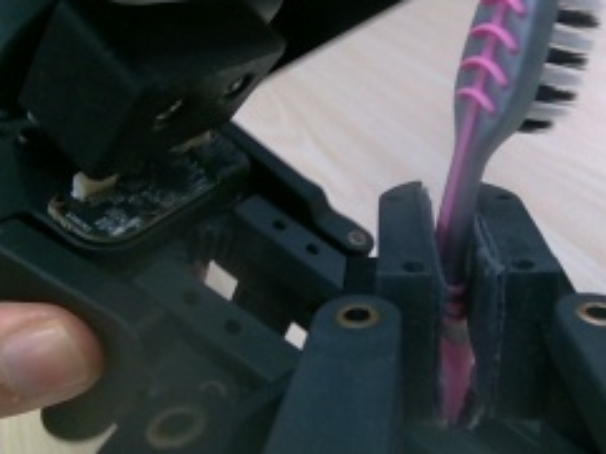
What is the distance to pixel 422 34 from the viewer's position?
1.623 feet

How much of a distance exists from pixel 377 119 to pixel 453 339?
0.33m

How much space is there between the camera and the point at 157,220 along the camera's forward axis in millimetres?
98

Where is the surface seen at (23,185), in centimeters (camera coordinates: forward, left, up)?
(9.5, 4.3, 0.7)

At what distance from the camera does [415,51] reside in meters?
0.48

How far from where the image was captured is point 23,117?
10.3 cm

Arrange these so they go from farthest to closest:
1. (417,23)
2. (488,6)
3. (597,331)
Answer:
1. (417,23)
2. (488,6)
3. (597,331)

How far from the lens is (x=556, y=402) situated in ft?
0.29

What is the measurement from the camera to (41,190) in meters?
0.10

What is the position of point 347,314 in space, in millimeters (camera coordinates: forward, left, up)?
(89, -7, -14)

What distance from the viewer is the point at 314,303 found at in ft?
0.45

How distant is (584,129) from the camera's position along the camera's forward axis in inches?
13.54

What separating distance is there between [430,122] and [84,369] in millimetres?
358

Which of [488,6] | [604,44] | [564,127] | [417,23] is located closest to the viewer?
[488,6]

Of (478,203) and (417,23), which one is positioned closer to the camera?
(478,203)

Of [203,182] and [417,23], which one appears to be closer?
[203,182]

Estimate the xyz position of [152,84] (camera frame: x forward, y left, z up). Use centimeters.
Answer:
(7.7, 2.0, 1.9)

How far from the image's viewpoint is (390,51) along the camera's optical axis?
1.619ft

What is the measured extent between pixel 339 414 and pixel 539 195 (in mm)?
294

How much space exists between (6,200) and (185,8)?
0.131ft

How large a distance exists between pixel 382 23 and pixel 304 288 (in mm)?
461

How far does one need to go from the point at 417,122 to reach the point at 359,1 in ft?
3.35

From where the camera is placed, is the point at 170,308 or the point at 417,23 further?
the point at 417,23
